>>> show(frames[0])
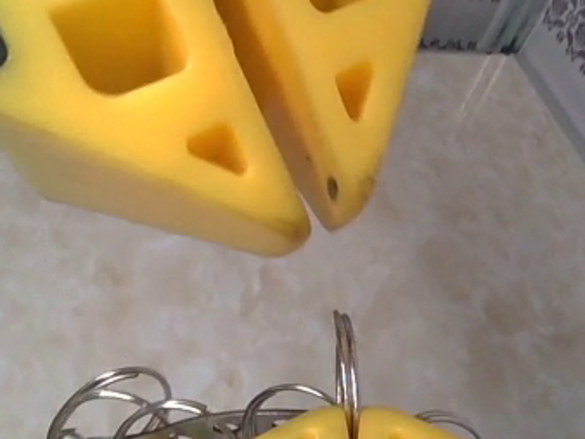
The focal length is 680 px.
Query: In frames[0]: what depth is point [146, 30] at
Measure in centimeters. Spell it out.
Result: Eight centimetres
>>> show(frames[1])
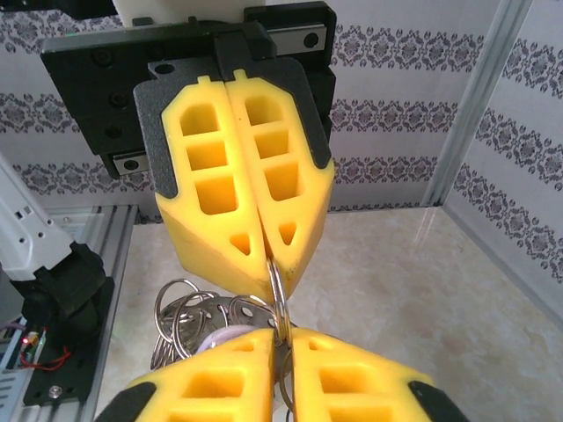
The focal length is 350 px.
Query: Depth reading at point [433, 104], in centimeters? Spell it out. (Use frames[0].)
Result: Seventy-four centimetres
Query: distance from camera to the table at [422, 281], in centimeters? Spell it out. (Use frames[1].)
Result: Sixty-three centimetres
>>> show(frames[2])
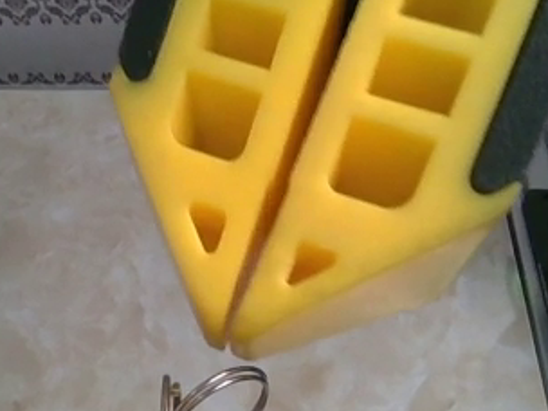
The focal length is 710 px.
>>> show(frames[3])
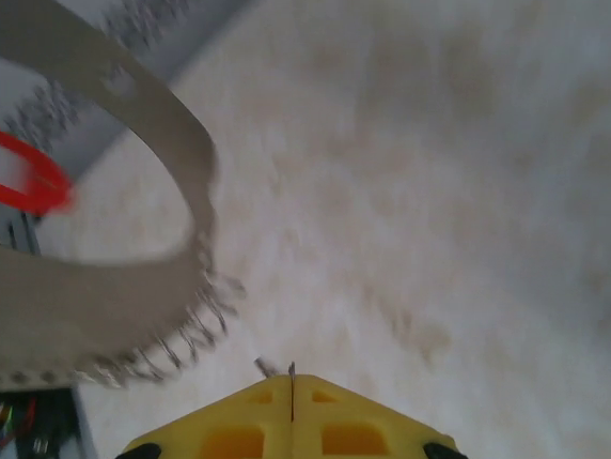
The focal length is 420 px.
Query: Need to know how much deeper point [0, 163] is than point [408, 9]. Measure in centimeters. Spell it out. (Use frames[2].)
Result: Fifty-seven centimetres
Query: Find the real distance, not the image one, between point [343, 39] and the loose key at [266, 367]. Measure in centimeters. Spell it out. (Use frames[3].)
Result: Thirty-six centimetres
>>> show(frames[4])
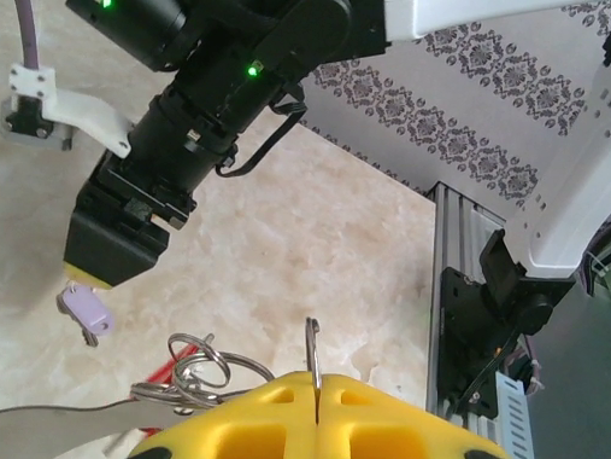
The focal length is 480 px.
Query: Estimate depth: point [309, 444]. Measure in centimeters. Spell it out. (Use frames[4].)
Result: Seven centimetres
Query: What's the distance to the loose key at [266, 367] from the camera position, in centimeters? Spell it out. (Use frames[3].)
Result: Thirty-three centimetres
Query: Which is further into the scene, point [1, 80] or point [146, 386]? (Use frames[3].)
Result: Point [1, 80]
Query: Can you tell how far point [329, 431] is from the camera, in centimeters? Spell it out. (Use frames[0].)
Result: Eight centimetres
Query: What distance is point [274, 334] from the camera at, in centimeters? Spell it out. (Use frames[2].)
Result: Nine centimetres
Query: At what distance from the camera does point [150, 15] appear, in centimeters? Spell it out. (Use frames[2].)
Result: Ten centimetres
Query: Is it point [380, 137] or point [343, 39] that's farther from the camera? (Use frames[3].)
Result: Point [343, 39]
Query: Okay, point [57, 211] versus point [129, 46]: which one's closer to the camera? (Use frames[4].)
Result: Point [129, 46]
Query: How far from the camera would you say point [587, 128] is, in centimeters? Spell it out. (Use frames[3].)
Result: Thirty centimetres
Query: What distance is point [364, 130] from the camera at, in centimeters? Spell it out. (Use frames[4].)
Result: Seventy-eight centimetres
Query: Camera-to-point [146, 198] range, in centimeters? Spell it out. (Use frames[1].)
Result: Seventy-four centimetres
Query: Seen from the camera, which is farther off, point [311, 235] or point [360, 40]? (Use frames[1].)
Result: Point [360, 40]
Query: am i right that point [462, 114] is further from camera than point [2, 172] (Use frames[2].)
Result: No
